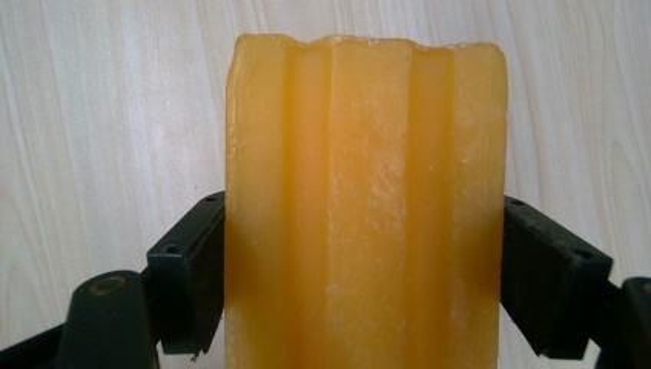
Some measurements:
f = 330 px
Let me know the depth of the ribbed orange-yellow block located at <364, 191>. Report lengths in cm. Depth: 7.7 centimeters.
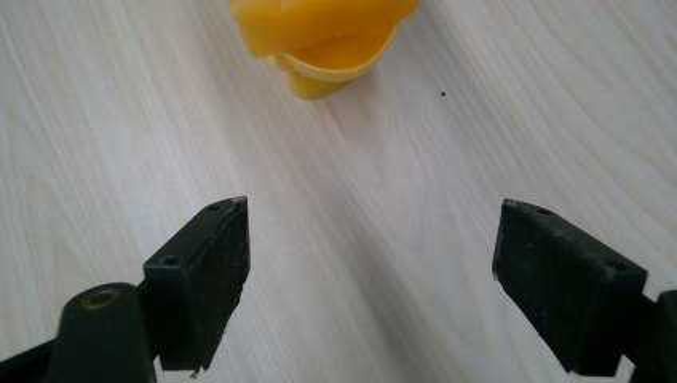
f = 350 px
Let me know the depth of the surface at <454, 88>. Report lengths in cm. Depth: 19.2 centimeters.
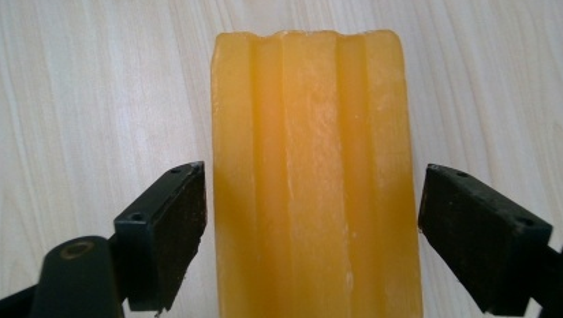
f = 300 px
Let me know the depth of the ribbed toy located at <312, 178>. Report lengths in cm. Depth: 10.2 centimeters.
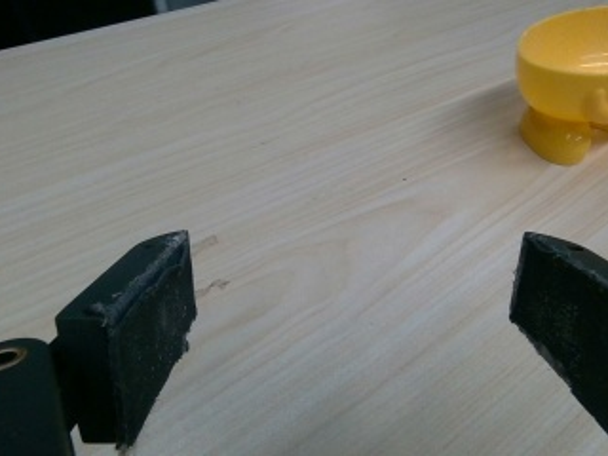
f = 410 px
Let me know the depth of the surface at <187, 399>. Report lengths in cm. Depth: 14.8 centimeters.
